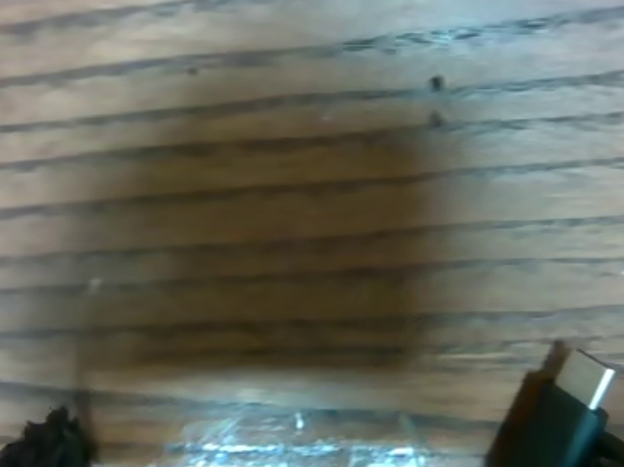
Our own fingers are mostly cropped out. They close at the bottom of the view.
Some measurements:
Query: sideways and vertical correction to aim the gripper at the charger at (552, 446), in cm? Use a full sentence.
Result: Move 3.7 cm right and 0.2 cm up to align with the charger at (552, 446).
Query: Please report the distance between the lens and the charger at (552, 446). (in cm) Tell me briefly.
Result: Roughly 9.3 cm from the viewpoint.
